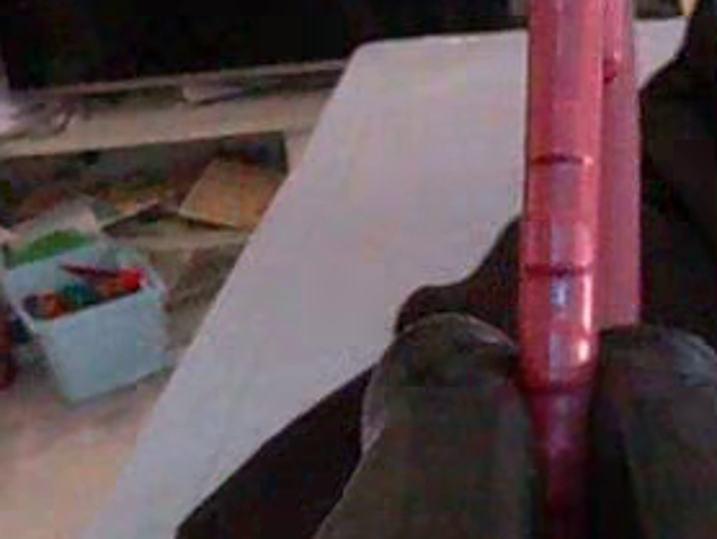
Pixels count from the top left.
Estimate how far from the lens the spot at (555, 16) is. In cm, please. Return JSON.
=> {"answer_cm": 9.1}
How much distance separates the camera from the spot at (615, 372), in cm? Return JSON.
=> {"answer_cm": 7.9}
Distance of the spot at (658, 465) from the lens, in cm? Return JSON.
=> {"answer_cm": 6.8}
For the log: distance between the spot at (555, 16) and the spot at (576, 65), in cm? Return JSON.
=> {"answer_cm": 0.5}
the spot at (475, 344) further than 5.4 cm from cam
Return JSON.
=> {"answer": true}
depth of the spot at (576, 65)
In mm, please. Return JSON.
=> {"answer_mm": 89}
